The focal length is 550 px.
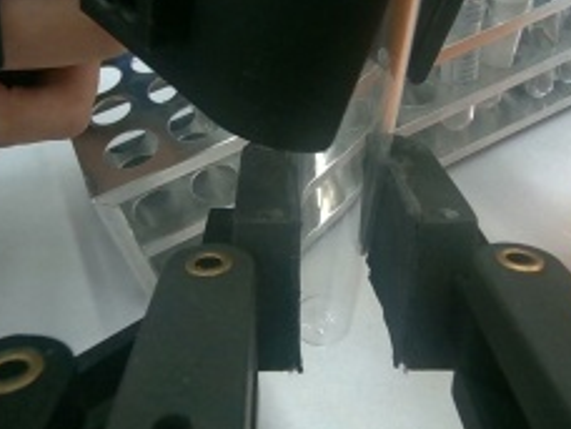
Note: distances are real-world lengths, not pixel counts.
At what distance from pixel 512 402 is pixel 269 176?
0.154 ft

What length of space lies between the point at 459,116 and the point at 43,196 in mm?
209

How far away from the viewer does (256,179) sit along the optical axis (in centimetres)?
8.8

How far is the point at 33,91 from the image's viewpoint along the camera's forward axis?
145 millimetres

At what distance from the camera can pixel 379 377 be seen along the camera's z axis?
0.197 meters

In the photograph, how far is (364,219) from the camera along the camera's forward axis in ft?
0.304

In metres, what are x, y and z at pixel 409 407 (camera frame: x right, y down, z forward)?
(0.042, 0.066, 0.189)

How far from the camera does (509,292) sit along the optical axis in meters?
0.067

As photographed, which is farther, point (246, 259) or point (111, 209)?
point (111, 209)

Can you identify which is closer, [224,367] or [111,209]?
[224,367]

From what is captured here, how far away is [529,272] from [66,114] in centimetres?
12.8

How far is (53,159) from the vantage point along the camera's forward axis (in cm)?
29.9

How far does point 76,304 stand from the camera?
235mm

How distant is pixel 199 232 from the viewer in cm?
20.1

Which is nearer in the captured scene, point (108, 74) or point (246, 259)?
point (246, 259)

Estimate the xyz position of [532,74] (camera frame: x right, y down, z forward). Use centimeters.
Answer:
(10.8, -6.2, 23.4)

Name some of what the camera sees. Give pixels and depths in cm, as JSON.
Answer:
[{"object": "metal rack", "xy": [414, 99], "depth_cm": 22.6}]

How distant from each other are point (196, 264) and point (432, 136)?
0.629ft
